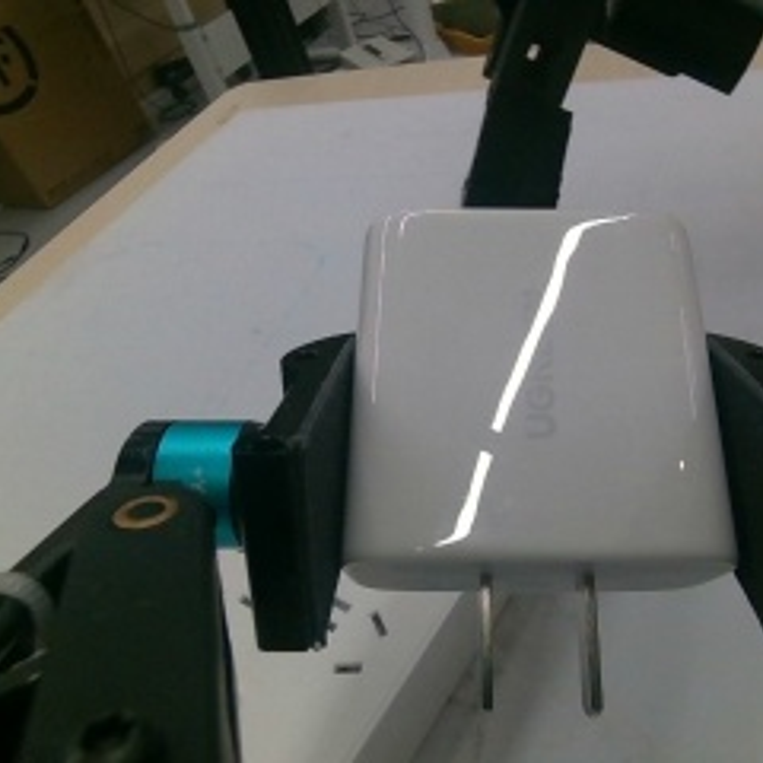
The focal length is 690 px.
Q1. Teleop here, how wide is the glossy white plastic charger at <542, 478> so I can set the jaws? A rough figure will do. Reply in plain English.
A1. The width across the glossy white plastic charger at <542, 478> works out to 50 mm.

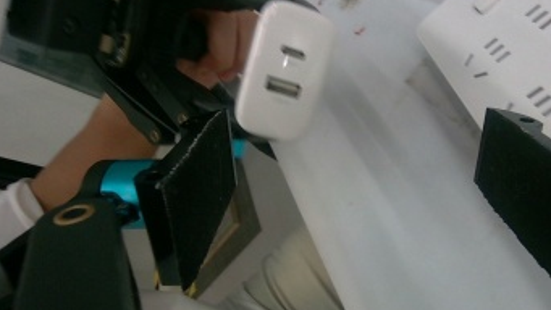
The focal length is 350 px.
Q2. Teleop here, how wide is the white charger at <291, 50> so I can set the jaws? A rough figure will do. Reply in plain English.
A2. The width across the white charger at <291, 50> works out to 27 mm.

